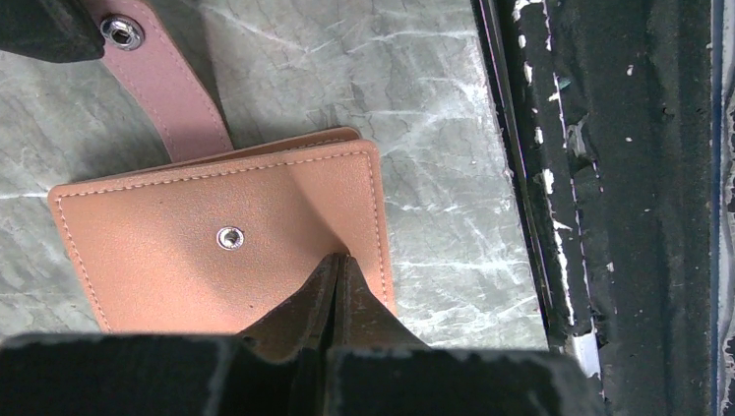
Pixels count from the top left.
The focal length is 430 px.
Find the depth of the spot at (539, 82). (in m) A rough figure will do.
0.14 metres.
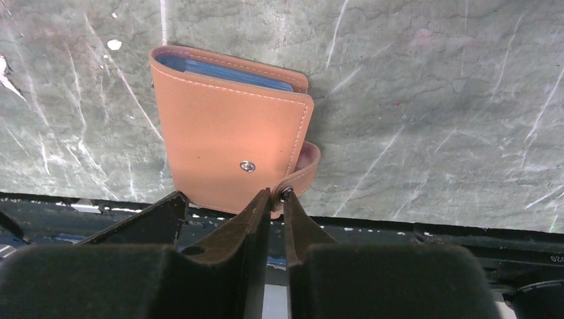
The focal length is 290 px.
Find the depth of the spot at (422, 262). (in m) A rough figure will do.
0.03 metres.
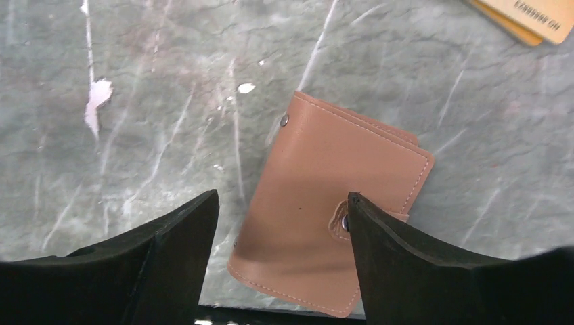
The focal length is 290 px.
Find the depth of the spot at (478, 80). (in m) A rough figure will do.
0.15 metres.
